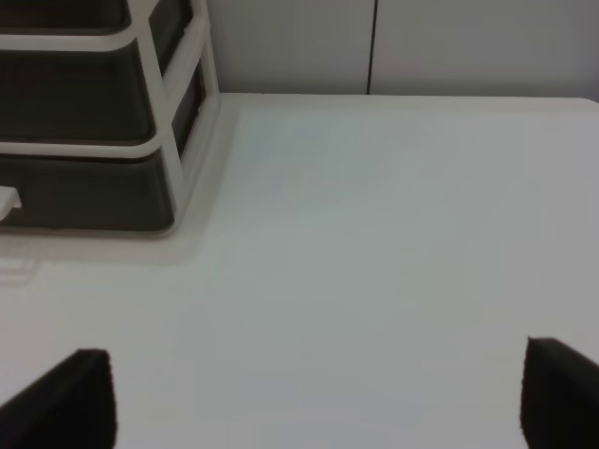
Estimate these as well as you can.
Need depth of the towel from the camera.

I can't spot any towel.

Can the camera see the bottom drawer right now? Answer yes or no.

Yes

